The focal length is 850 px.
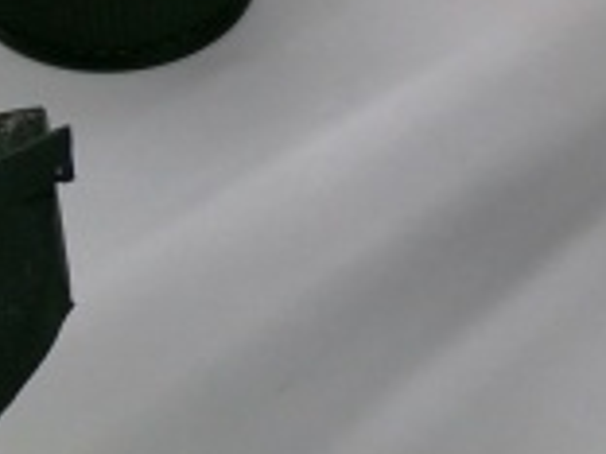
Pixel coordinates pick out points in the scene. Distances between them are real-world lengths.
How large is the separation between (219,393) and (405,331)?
0.144 ft

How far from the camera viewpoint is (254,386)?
190 mm

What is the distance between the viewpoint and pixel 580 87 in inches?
9.55

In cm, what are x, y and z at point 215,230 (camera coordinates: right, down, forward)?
(-2.0, 0.1, 21.0)

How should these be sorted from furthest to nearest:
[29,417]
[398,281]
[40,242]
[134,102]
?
[134,102] > [398,281] > [29,417] > [40,242]

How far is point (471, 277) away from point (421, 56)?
0.074 m

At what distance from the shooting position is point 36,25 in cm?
22.7

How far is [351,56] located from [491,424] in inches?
4.42

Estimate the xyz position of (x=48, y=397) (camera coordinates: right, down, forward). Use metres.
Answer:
(-0.051, 0.035, 0.187)

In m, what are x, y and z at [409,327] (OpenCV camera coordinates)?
(0.025, 0.023, 0.199)

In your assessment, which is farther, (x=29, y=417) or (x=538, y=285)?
(x=538, y=285)

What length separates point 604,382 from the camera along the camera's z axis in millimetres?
194

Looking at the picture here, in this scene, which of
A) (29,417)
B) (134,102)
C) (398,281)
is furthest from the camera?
(134,102)

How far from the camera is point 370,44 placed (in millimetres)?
247

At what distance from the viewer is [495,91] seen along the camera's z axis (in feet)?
0.787

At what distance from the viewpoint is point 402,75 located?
24.0 centimetres

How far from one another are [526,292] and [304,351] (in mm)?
56

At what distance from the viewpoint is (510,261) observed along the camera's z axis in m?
0.209

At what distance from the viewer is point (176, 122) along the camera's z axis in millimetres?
227

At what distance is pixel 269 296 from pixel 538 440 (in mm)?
69

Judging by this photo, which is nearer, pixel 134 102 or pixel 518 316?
pixel 518 316

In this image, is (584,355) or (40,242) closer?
(40,242)
